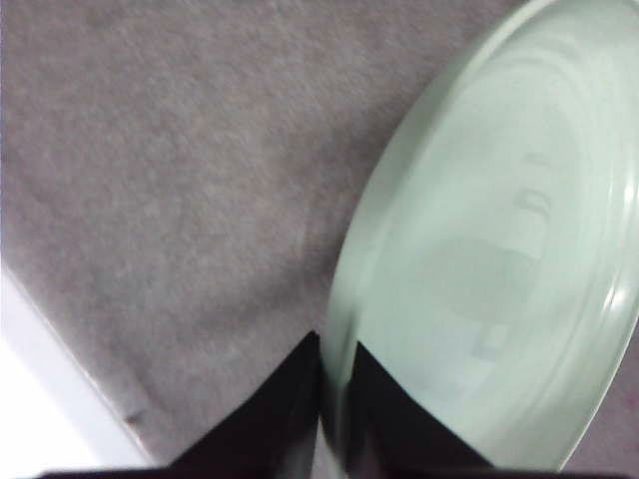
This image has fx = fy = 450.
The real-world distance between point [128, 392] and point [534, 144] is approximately 192 mm.
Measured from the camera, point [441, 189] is 136 mm away.
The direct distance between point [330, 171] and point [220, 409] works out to 122 mm.
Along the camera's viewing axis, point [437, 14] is 197 mm out.
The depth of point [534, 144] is 154 mm.
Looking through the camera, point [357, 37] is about 191 mm away.
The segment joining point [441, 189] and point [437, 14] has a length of 103 mm.
